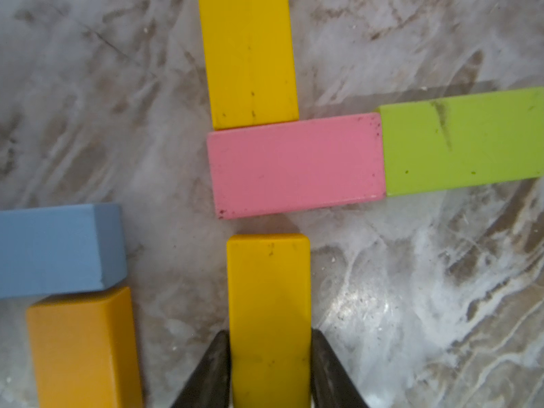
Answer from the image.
The z-distance from the camera to the surface at [429, 287] is 98 mm.
In the real scene, the pink block at [296, 165] and the surface at [87, 265] are separated by 78 mm, point to point.
From the viewpoint of this photo, the pink block at [296, 165] is 79 mm away.
Looking through the camera, the yellow block at [269, 283] is about 79 mm away.
The yellow block at [269, 283] and the surface at [441, 372] sit about 91 mm from each other.
Measured from the camera, the surface at [87, 265] is 77 mm away.
